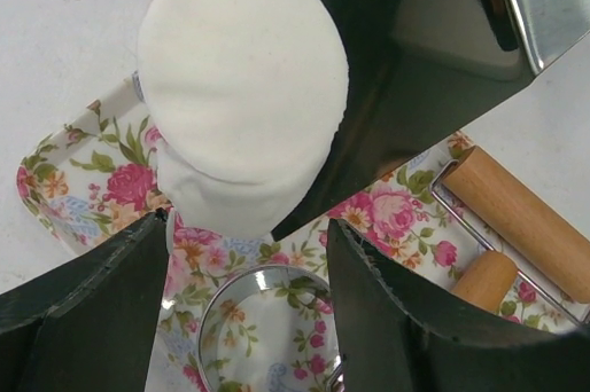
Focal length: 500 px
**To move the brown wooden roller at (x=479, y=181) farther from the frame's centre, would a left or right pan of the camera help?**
left

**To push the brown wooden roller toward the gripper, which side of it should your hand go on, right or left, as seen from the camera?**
right

